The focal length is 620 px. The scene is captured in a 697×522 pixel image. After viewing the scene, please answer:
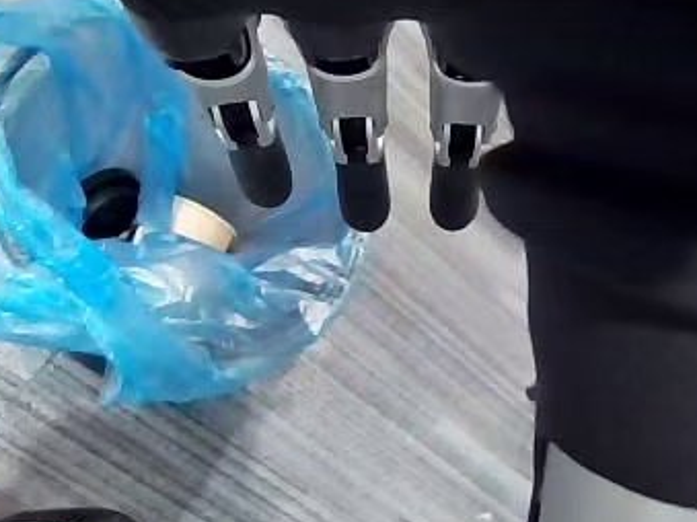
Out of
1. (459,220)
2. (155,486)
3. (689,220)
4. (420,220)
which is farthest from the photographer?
(420,220)

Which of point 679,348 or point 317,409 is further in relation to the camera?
point 317,409

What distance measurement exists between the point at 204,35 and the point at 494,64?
0.062m

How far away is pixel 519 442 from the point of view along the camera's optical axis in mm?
688

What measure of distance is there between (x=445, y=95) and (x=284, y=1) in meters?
0.052

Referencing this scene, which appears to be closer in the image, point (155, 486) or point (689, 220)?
point (689, 220)

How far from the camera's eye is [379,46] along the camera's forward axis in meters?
0.136

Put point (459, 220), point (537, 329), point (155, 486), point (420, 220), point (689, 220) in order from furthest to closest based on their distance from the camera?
1. point (420, 220)
2. point (155, 486)
3. point (459, 220)
4. point (537, 329)
5. point (689, 220)

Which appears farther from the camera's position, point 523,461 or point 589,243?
point 523,461

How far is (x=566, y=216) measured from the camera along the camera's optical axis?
0.196 ft

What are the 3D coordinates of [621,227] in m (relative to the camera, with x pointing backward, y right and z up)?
(-0.056, 0.026, 0.003)

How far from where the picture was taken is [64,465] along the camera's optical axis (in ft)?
1.802

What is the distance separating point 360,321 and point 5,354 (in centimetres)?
29.6

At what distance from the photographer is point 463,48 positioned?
0.067 m

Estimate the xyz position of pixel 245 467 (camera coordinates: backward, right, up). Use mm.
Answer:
(-589, -91, -189)

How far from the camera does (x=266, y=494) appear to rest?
58.8 cm

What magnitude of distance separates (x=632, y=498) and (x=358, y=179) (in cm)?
13.4

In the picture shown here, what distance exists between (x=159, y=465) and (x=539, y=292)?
21.95 inches

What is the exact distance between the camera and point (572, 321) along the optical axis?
2.51 inches

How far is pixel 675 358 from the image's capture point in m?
0.057

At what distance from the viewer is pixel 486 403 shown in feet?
2.247

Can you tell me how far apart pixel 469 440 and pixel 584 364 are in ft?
2.100

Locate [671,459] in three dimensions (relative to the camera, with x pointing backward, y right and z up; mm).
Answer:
(-62, 35, -22)
